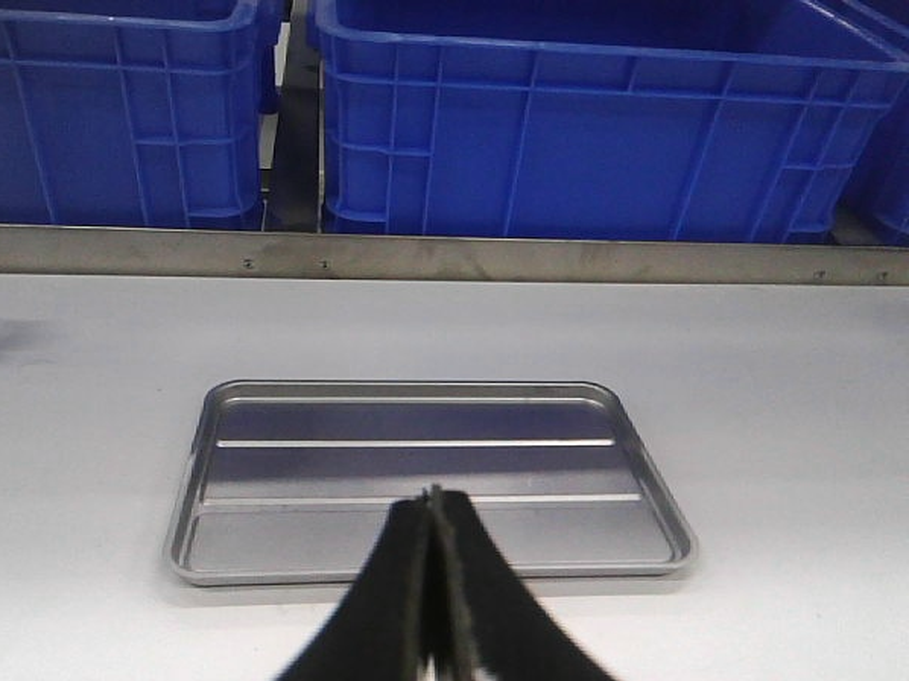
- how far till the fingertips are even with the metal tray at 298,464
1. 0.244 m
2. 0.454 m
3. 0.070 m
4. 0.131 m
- 1
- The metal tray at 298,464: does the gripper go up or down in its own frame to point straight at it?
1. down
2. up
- 1
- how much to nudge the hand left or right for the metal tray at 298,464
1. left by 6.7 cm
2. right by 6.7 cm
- 1
